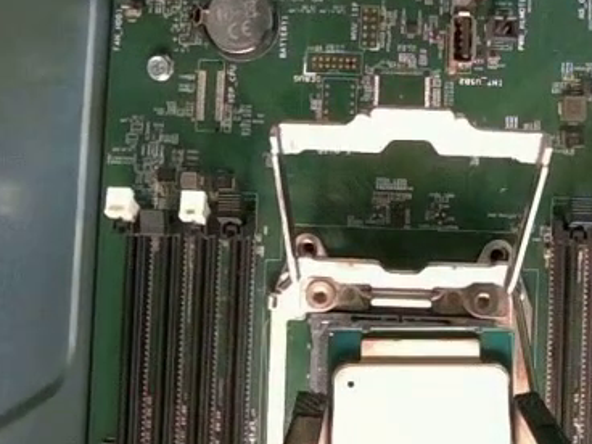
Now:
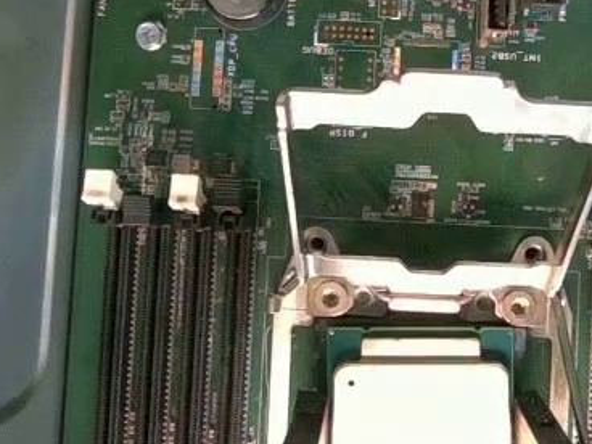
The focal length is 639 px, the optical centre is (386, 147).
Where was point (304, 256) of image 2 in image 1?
[297, 260]
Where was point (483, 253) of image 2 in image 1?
[452, 254]
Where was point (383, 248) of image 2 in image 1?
[365, 251]
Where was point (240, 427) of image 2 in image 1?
[243, 408]
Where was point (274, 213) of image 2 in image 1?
[270, 221]
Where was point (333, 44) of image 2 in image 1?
[320, 73]
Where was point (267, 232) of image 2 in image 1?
[265, 238]
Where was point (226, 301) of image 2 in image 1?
[229, 299]
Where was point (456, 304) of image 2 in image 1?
[428, 300]
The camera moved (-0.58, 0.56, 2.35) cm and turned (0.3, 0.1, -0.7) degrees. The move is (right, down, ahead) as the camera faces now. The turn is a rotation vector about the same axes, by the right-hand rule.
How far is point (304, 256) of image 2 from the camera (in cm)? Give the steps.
In image 1: (297, 260)
Lens distortion: small
Corrected for the turn = (297, 260) rotated by (-0.3, -0.1, 0.7) degrees = (294, 262)
Disparity in x = 294 - 304 = -10 px
Pixels from centre = 294 - 386 = -92 px
Depth = (focal length · move right - pixels from centre · move ahead) / disparity = (639 · (-0.58) - (-92) · 2.35) / (-10) = (-370.62 - (-216.2)) / (-10) = -154.42 / (-10) = 15.4 cm
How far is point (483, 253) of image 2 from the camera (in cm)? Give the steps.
In image 1: (452, 254)
Lens distortion: small
Corrected for the turn = (452, 254) rotated by (-0.3, -0.1, 0.7) degrees = (450, 258)
Disparity in x = 450 - 483 = -33 px
Pixels from centre = 450 - 386 = 64 px
Depth = (focal length · move right - pixels from centre · move ahead) / disparity = (639 · (-0.58) - 64 · 2.35) / (-33) = (-370.62 - 150.4) / (-33) = -521.02 / (-33) = 15.8 cm
